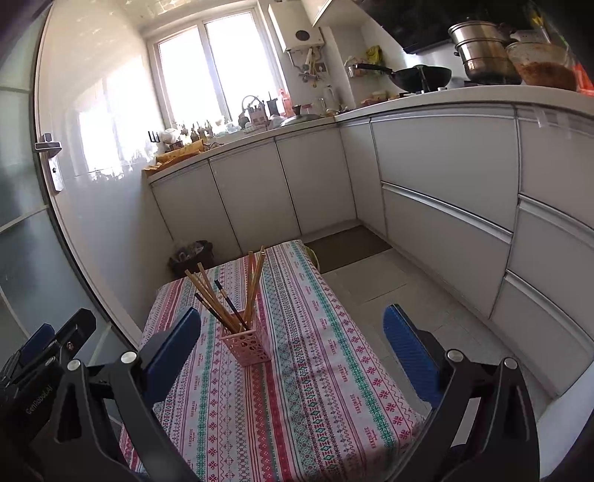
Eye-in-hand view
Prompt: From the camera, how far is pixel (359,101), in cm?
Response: 139.5

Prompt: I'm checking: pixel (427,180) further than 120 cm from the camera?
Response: Nope.

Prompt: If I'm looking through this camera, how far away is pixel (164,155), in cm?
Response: 134.3

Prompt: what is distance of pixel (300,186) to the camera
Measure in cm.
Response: 137.0

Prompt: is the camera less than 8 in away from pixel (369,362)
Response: Nope.

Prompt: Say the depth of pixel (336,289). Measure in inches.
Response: 42.5

